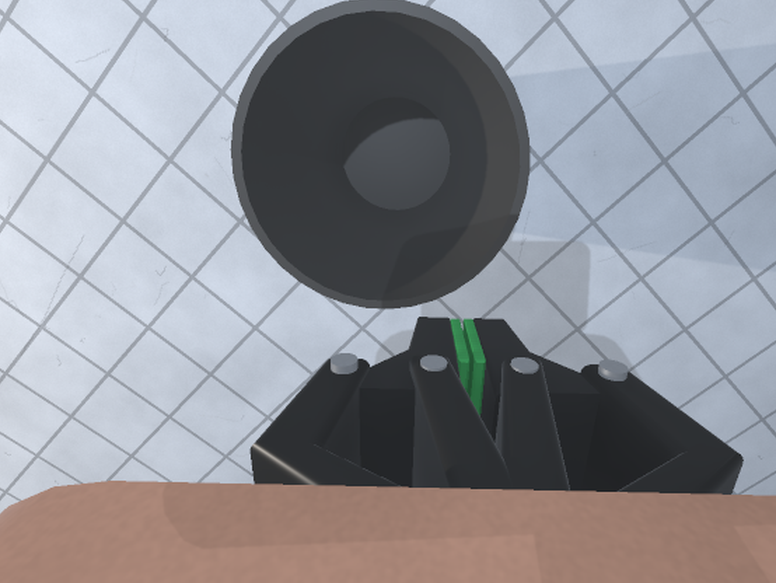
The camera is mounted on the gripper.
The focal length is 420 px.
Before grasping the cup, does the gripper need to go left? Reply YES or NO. YES.
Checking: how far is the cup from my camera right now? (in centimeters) 21.5
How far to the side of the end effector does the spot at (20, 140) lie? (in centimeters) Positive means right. -21.6
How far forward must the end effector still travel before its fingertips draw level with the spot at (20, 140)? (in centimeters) 14.3
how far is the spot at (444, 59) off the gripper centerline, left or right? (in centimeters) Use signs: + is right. -0.1
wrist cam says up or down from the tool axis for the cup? up
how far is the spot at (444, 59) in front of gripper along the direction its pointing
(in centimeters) 6.1
